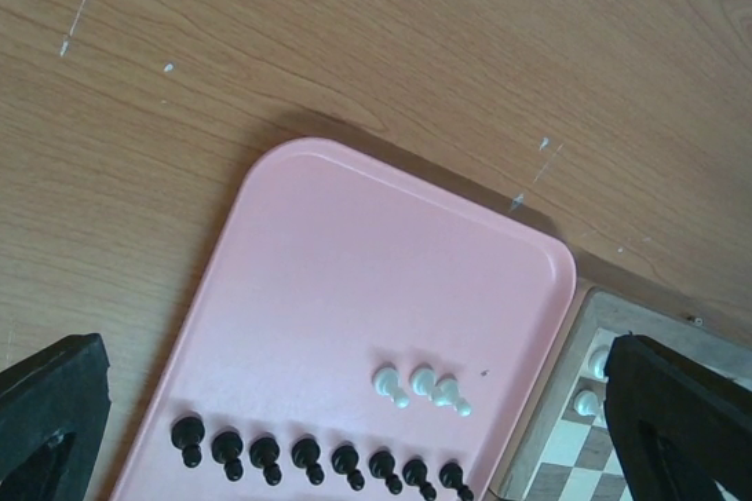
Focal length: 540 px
Along the approach vector, what's the offset from the TCP to the white pawn near x=387, y=381? Reply in plain English.
Estimated 149 mm.
To get the white pawn near x=387, y=381 straight ahead of the gripper, up or down in its camera view? Reply in plain English.
Down in the wrist-cam view.
What's the lateral misalignment of the white pawn near x=387, y=381 relative to the jaws? Reply in plain English.
Roughly 17 mm right for the white pawn near x=387, y=381.
